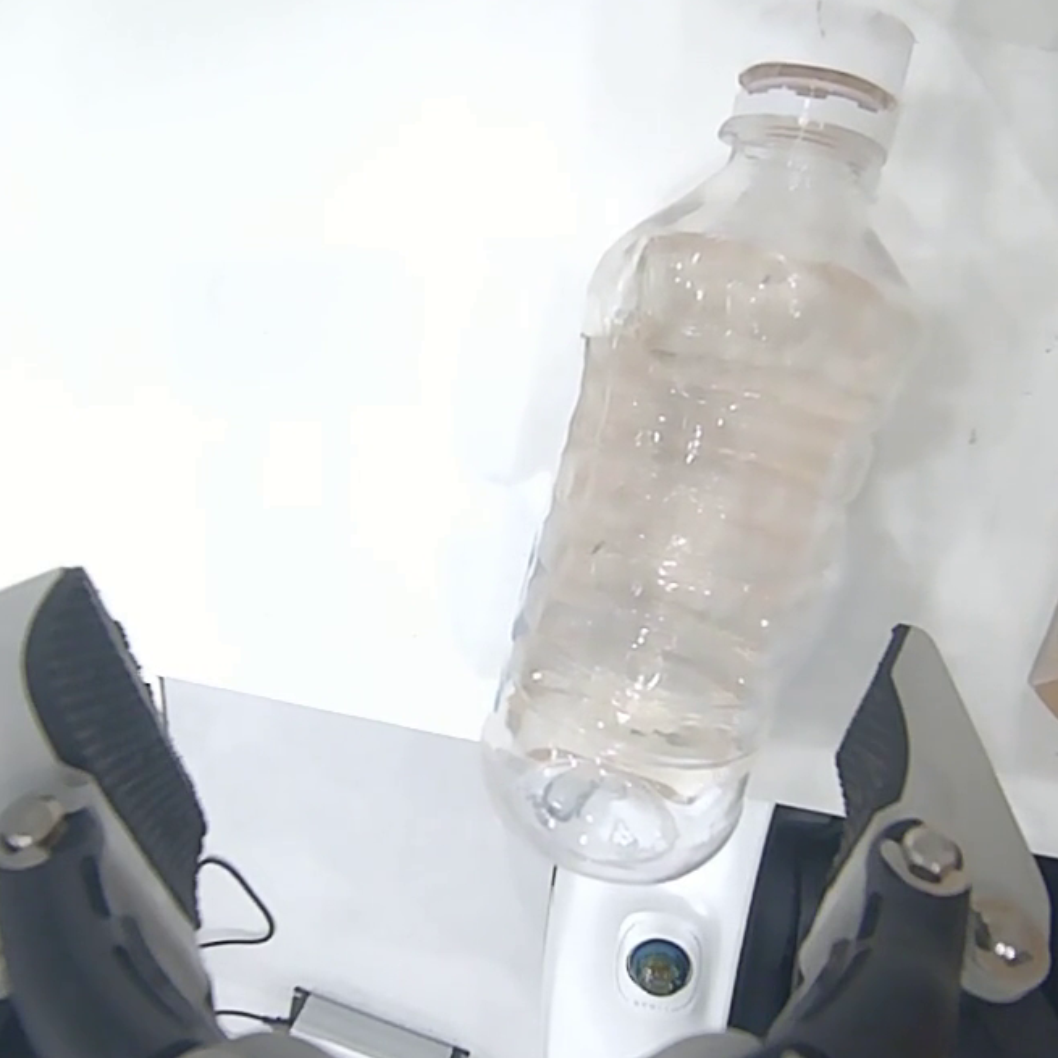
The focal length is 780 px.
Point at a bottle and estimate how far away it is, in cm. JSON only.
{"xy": [755, 328], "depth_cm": 14.0}
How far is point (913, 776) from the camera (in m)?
0.10
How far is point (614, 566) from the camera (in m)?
0.16
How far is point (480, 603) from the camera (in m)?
0.23
